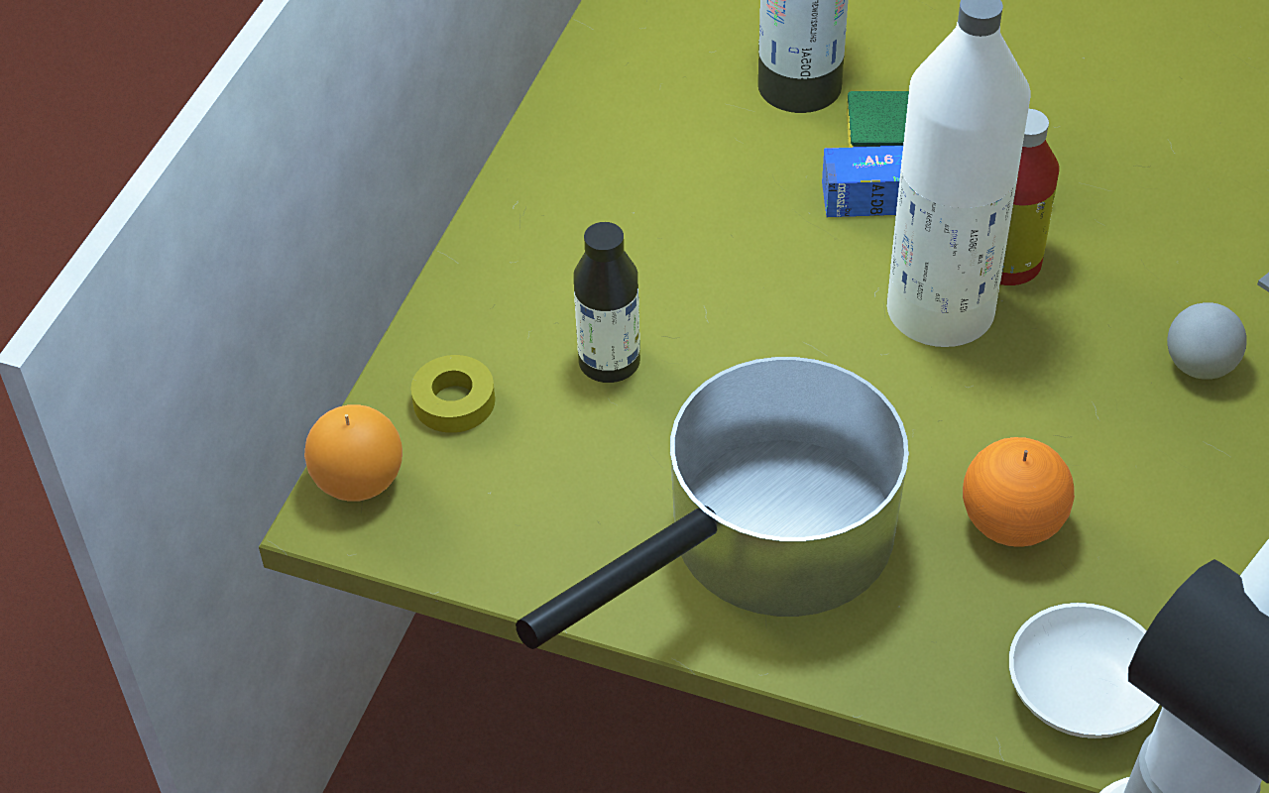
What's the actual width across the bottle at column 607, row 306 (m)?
0.05 m.

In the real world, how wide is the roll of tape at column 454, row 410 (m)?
0.06 m.

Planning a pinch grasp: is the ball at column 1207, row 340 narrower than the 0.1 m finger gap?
Yes.

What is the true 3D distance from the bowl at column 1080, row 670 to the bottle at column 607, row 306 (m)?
0.44 m.

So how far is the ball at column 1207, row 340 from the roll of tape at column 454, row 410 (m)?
0.58 m.

